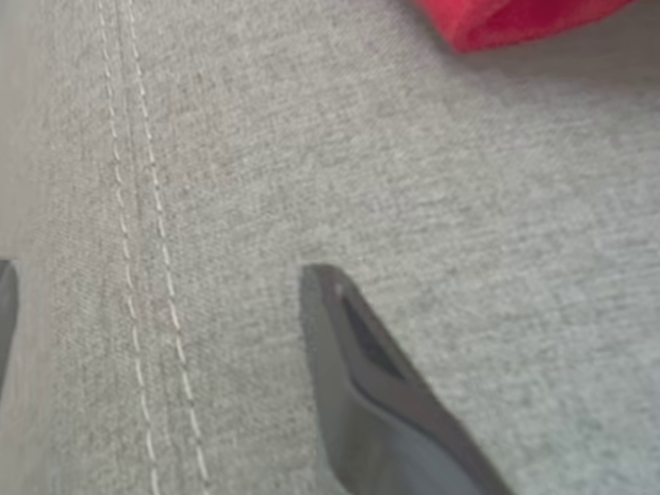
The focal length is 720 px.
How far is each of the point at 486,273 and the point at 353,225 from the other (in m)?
0.021

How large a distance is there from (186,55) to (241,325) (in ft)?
0.220

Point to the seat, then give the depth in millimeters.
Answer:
(506, 283), 116 millimeters

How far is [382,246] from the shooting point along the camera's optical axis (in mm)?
121

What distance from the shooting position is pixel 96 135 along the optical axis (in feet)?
0.498

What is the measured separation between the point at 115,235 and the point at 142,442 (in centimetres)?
4.2

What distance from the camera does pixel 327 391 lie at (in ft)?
0.303

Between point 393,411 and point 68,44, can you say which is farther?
point 68,44

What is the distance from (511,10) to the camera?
0.452 ft

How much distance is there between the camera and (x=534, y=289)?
0.116 metres

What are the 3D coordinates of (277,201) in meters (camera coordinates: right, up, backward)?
(-0.009, 0.008, -0.128)

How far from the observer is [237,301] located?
120 mm

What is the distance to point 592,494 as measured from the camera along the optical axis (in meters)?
0.101

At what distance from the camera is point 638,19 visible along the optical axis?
0.150 m

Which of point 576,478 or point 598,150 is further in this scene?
point 598,150

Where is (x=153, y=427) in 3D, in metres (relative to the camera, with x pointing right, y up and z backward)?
(-0.028, -0.030, -0.114)

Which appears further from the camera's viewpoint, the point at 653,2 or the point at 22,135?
the point at 22,135
